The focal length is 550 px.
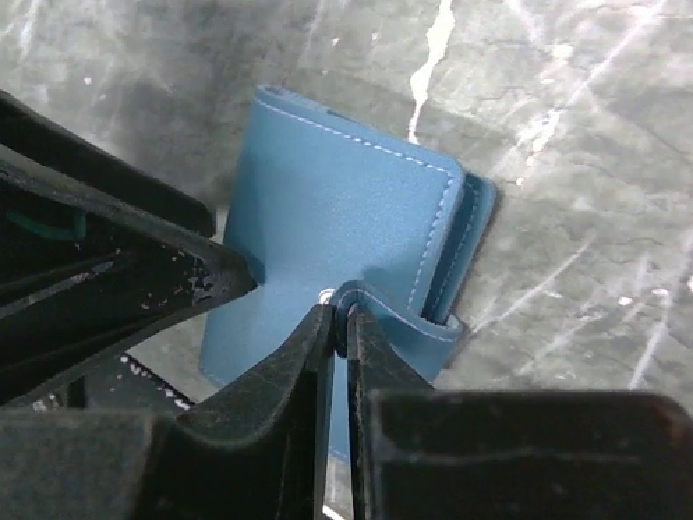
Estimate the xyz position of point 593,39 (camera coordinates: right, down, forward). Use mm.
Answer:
(58, -52, 125)

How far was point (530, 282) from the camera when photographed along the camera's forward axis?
147 mm

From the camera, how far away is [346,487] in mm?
205

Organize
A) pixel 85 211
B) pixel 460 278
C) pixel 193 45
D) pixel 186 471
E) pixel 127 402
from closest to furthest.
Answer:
pixel 186 471 < pixel 85 211 < pixel 460 278 < pixel 193 45 < pixel 127 402

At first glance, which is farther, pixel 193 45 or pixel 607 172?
pixel 193 45

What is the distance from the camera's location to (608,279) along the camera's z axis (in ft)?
0.446

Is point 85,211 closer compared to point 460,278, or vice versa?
point 85,211

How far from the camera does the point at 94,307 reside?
5.38 inches

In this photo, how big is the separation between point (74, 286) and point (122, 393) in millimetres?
160

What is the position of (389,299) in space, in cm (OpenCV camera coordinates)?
(1.2, 1.1, 15.1)

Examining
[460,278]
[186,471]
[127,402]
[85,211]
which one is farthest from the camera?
[127,402]

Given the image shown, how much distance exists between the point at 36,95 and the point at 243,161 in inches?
5.65

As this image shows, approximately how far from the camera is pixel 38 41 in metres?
0.242

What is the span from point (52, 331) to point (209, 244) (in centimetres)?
4.5

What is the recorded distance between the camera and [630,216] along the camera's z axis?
5.10 inches

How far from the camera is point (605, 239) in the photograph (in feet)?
0.439

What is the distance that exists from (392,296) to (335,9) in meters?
0.085

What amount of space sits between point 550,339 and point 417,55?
86 millimetres

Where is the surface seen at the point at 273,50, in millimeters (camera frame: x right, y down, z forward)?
(-23, -67, 175)

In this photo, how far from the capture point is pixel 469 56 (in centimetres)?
14.1

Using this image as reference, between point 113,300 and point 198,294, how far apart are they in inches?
1.01

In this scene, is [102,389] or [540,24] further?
[102,389]

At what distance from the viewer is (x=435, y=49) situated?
0.478ft
